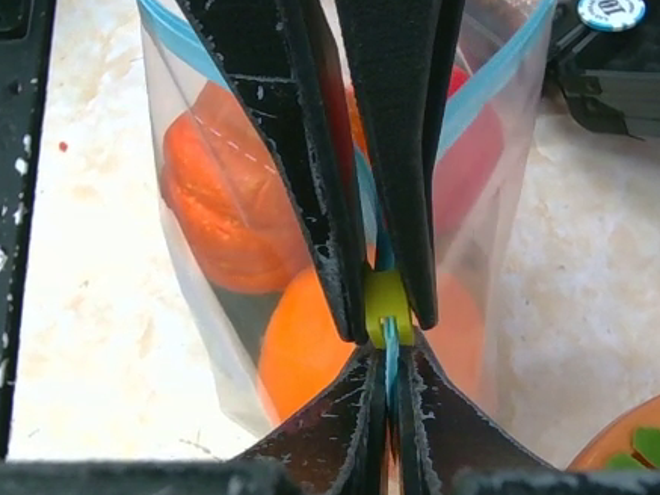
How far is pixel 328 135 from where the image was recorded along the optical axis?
9.5 cm

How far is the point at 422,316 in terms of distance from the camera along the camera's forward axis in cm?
11.5

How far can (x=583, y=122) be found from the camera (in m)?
0.369

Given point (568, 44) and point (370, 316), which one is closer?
point (370, 316)

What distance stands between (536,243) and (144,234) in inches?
9.07

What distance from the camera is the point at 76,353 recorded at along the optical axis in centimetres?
36.3

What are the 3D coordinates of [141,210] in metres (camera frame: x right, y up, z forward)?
(-0.109, 0.021, 0.399)

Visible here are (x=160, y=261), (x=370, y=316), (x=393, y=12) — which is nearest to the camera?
(x=393, y=12)

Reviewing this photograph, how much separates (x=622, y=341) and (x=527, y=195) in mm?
106

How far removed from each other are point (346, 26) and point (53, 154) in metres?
0.372

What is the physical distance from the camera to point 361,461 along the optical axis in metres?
0.079

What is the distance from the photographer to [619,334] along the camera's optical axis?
356mm

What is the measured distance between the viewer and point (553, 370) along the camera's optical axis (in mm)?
349

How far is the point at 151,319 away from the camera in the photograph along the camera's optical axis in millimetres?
369

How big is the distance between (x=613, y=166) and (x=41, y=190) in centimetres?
35.1

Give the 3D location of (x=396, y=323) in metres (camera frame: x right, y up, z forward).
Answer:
(0.012, -0.013, 0.114)

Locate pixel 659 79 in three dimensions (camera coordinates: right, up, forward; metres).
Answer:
(0.164, 0.084, 0.308)

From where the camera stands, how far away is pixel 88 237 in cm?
39.2

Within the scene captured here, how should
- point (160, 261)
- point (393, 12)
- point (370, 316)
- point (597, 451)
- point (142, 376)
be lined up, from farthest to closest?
point (160, 261) > point (142, 376) > point (597, 451) > point (370, 316) > point (393, 12)

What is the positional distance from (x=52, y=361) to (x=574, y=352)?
282mm

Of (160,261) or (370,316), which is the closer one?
(370,316)

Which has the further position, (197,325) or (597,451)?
(197,325)

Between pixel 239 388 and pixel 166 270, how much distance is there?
8.2 centimetres
